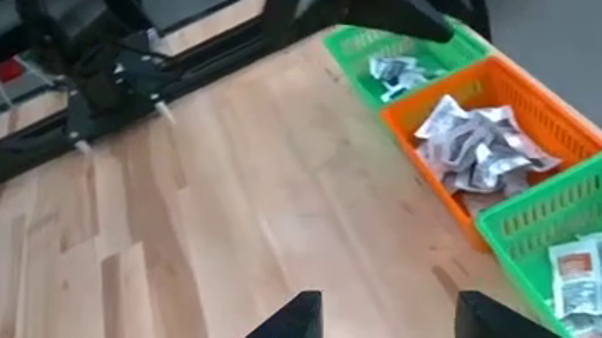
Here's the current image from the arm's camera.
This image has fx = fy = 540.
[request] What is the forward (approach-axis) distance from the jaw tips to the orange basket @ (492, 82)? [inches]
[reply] around 15 in
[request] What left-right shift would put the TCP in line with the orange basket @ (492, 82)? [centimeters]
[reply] right by 12 cm
